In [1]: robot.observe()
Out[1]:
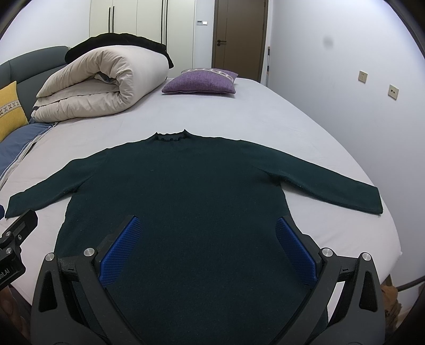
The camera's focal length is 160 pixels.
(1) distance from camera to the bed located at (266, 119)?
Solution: 0.606 m.
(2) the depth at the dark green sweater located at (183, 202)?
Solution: 0.304 m.
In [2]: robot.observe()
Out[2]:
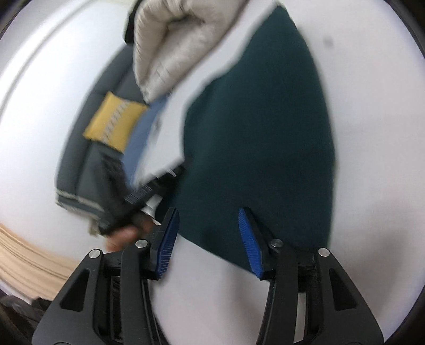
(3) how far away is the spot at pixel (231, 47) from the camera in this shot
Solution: 0.339 m.
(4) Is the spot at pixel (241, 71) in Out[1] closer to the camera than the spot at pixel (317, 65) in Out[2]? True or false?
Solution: False.
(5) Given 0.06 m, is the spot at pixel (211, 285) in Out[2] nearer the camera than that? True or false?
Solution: False.
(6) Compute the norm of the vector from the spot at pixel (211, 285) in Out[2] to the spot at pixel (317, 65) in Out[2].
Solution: 0.265 m.
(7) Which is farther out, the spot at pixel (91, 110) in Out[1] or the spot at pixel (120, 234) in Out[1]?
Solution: The spot at pixel (91, 110) in Out[1].
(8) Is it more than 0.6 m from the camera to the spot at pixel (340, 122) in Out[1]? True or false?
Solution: True.
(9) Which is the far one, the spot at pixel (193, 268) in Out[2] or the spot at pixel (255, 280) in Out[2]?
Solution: The spot at pixel (193, 268) in Out[2].
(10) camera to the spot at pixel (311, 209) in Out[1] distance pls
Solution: 0.288 m.
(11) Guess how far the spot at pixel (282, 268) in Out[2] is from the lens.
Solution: 0.057 m.
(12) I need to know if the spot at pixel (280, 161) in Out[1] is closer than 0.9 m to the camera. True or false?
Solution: True.
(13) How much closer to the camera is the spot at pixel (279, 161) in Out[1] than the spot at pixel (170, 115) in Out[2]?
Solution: 0.256 m.
